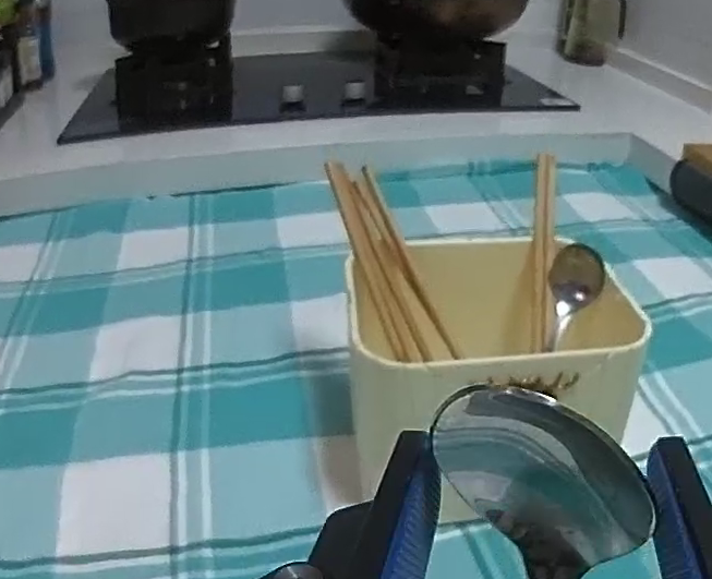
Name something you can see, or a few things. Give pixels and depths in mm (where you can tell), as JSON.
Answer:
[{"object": "metal spoon", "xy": [576, 280], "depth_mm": 400}, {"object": "cream utensil holder", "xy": [501, 357]}, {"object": "stove", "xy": [315, 89], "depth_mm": 971}, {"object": "teal checked cloth", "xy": [108, 433], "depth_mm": 449}]

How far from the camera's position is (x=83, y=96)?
3.310 ft

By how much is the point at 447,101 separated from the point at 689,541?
898 millimetres

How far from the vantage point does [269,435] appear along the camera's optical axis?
448mm

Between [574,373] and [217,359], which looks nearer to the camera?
[574,373]

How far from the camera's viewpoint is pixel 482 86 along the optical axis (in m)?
0.996

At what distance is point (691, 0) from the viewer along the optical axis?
96.4cm

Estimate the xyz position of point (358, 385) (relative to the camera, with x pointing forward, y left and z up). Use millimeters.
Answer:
(343, 0, -48)

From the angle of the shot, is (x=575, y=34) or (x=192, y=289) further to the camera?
(x=575, y=34)

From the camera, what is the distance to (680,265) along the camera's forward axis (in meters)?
0.636

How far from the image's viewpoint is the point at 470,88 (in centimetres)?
98.2

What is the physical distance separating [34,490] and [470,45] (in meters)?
0.886

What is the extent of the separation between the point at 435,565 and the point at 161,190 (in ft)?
1.854

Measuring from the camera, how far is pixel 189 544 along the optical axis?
1.213 ft

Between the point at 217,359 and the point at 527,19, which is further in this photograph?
the point at 527,19

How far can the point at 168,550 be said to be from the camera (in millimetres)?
366

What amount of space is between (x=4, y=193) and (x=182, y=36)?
359 mm

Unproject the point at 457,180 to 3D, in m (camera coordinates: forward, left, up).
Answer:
(0.812, -0.122, 0.134)
